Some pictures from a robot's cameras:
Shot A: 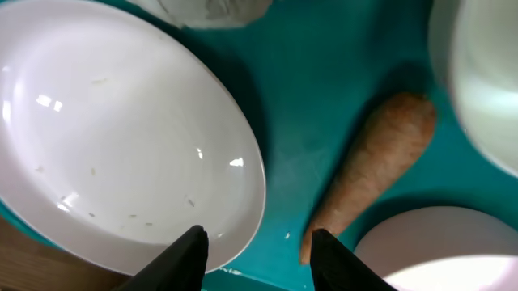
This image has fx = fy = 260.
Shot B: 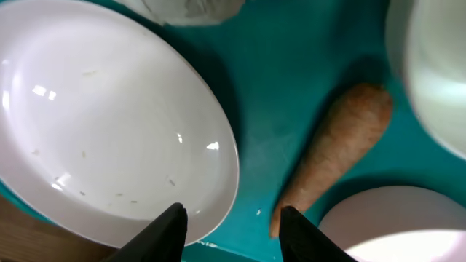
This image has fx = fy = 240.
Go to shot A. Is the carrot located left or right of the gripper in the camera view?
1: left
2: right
2
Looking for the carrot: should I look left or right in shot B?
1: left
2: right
2
